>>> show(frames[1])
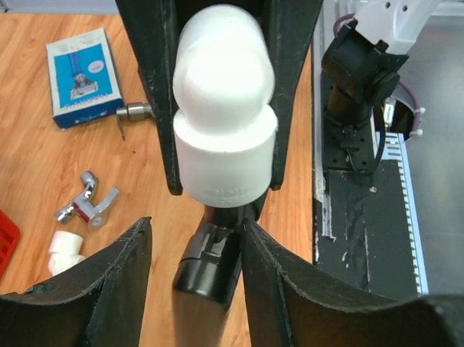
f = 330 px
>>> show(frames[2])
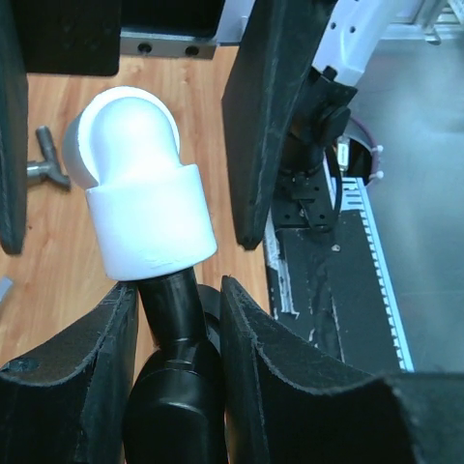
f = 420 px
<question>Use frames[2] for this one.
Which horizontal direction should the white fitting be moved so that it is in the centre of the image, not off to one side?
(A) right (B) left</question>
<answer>A</answer>
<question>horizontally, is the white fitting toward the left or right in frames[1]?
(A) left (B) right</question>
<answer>A</answer>
